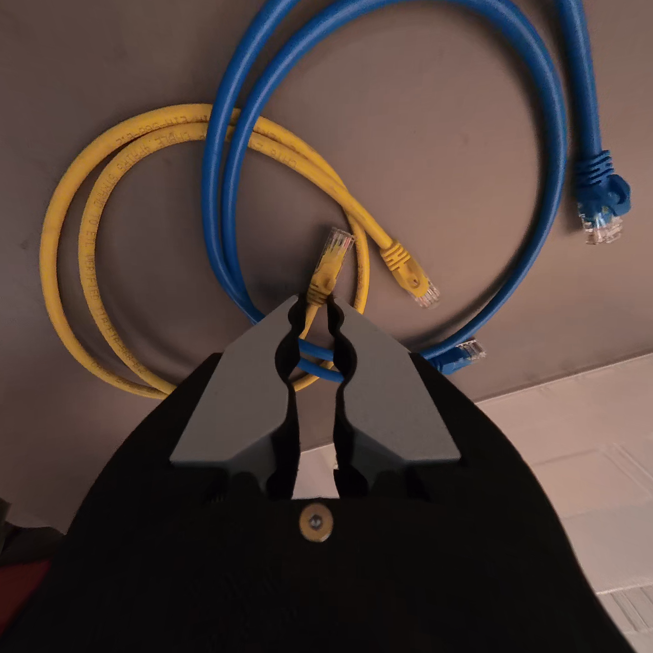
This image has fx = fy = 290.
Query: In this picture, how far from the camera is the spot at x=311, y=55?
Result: 10.5 cm
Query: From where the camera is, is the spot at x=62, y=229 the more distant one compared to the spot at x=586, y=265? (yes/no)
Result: No
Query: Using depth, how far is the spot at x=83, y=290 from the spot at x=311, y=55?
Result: 14.1 cm
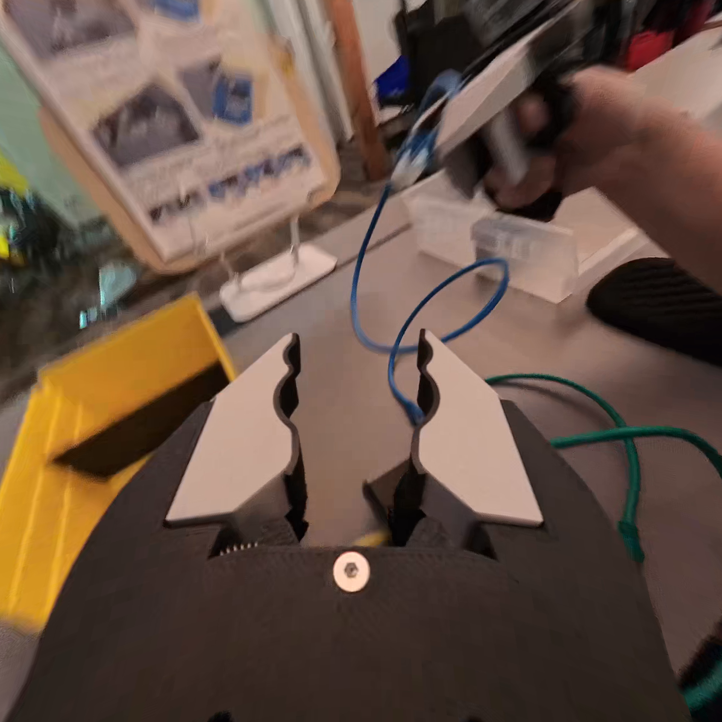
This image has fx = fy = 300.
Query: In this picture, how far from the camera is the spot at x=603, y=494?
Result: 23.8 cm
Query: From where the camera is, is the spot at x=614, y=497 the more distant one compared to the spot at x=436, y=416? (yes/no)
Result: Yes
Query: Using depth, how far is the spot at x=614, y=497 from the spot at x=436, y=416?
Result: 24.6 cm
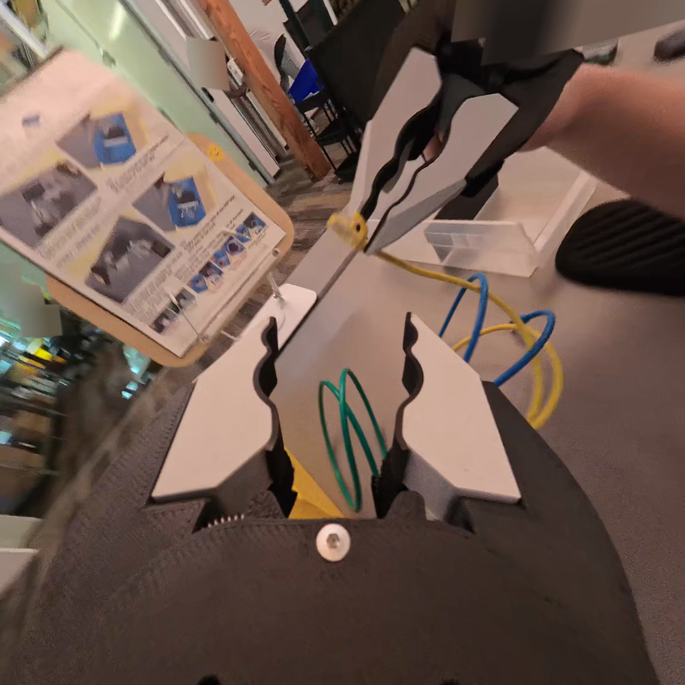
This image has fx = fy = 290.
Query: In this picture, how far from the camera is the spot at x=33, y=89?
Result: 42.5 cm
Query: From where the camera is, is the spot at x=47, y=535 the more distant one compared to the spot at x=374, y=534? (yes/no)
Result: Yes
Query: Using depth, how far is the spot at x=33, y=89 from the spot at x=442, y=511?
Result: 72.9 cm
